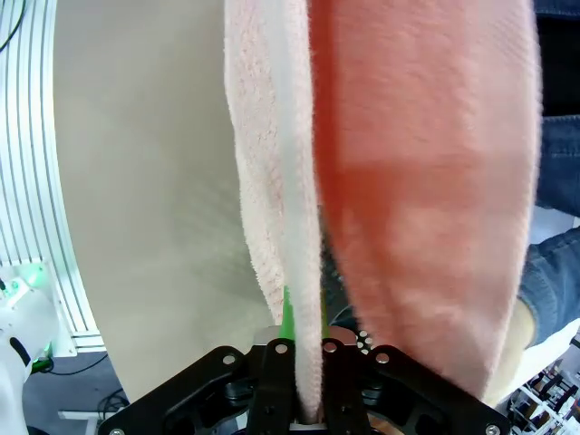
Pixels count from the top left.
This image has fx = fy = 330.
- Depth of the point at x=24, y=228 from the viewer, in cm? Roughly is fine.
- Roughly 52 centimeters.
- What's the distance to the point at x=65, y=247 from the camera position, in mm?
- Close to 563 millimeters.
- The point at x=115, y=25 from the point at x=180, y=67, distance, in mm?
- ~127 millimeters
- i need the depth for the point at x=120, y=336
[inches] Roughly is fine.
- Around 20 inches.
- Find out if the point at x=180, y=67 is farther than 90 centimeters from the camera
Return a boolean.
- False
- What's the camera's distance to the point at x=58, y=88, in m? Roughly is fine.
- It's about 0.37 meters away.
